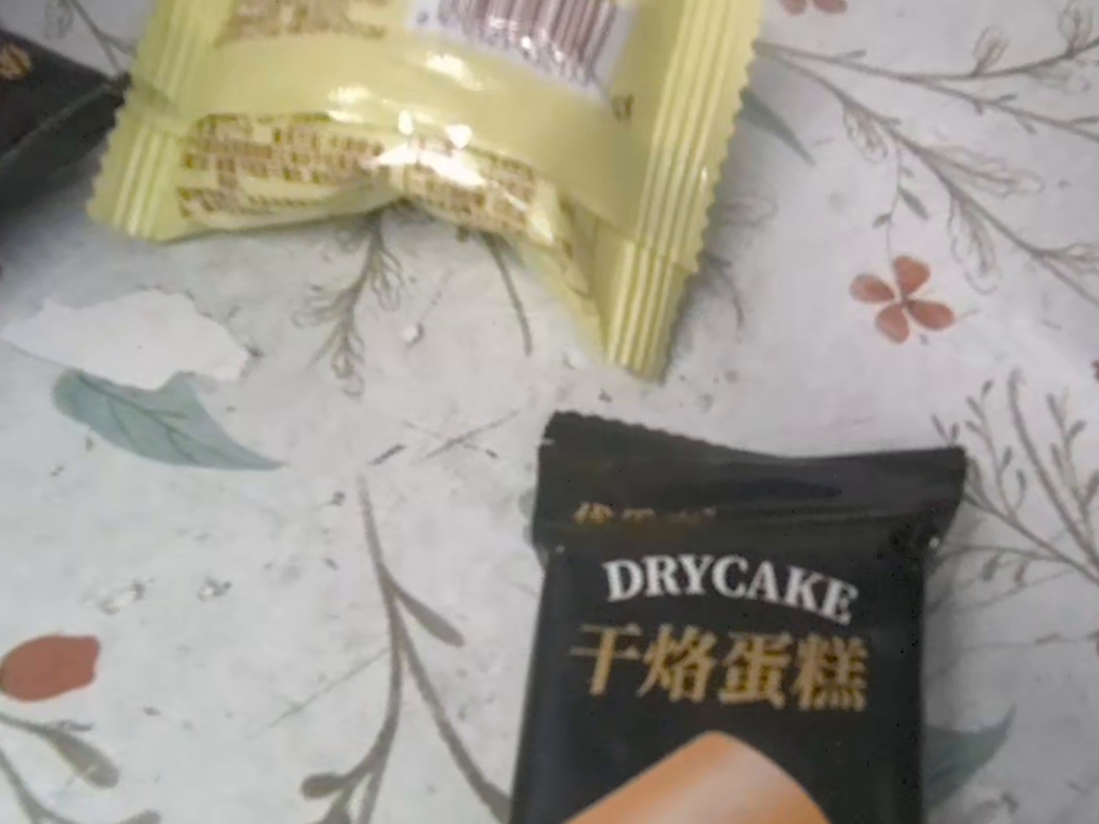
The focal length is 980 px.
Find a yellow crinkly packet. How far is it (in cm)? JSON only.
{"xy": [357, 70], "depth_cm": 11.9}
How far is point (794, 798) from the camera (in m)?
0.096
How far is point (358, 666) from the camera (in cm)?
11.7
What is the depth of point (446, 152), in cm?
11.7
